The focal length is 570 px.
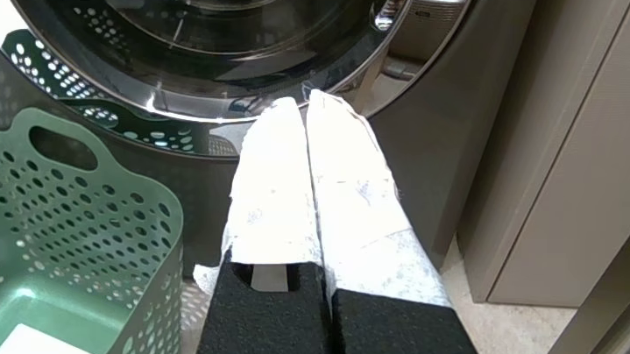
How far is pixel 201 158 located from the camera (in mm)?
705

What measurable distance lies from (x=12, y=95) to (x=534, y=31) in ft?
2.040

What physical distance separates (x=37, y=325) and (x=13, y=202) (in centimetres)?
20.2

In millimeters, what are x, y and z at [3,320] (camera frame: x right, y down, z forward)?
(-479, 221, 842)

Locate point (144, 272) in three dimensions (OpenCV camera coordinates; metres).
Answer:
(-0.238, 0.132, 0.775)

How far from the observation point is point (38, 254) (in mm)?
834

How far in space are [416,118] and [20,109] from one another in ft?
1.580

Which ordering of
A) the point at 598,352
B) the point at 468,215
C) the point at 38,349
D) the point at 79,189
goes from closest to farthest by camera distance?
the point at 598,352 → the point at 79,189 → the point at 38,349 → the point at 468,215

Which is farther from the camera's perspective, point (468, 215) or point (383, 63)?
point (468, 215)

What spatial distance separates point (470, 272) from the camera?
3.147 ft

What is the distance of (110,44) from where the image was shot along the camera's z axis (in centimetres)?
59.1

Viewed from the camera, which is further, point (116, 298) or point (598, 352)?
point (116, 298)

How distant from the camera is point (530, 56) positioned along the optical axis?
68.6 centimetres

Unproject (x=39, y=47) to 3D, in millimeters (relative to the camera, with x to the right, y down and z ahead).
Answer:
(-302, -140, 584)

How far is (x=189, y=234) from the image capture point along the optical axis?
2.757 ft

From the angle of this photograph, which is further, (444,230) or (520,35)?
(444,230)

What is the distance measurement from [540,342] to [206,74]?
25.24 inches

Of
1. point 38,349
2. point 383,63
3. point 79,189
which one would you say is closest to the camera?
point 383,63

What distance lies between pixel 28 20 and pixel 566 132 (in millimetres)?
609

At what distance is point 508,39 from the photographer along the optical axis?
619 millimetres

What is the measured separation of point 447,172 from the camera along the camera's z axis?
75.8cm

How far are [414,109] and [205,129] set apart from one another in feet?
0.806

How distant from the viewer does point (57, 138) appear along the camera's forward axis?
26.28 inches
